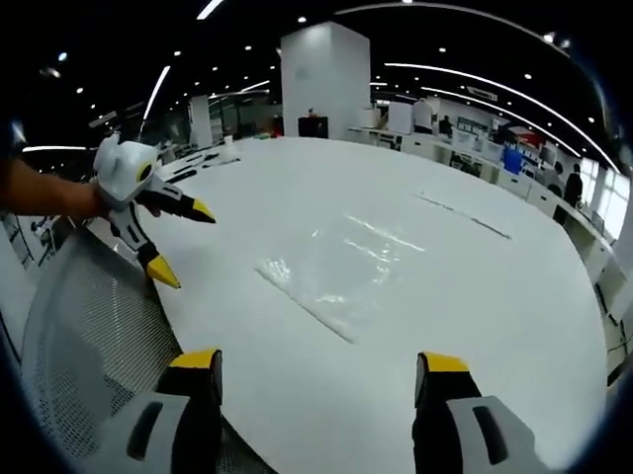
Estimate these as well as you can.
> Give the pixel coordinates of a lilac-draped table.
Not in this picture.
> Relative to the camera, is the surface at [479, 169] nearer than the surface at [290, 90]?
No.
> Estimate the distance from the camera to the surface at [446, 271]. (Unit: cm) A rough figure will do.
27cm.
